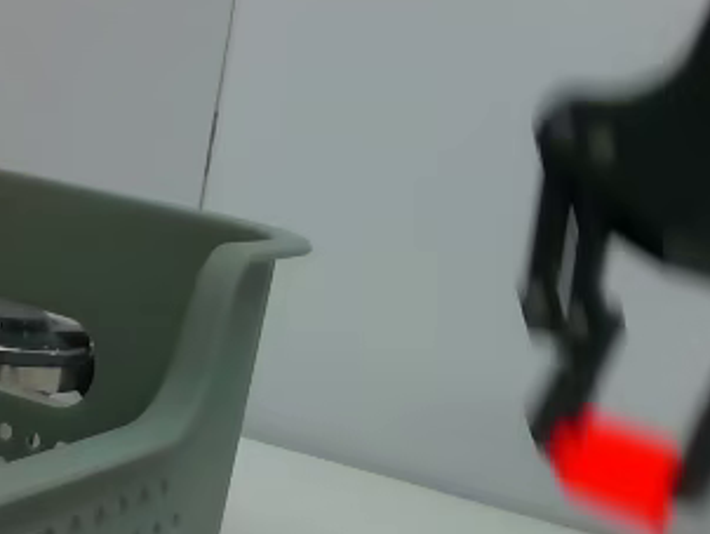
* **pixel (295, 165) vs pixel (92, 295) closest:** pixel (92, 295)
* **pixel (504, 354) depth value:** 87.5 cm
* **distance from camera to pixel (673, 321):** 83.7 cm
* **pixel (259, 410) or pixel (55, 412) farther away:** pixel (259, 410)
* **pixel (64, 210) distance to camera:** 39.7 cm
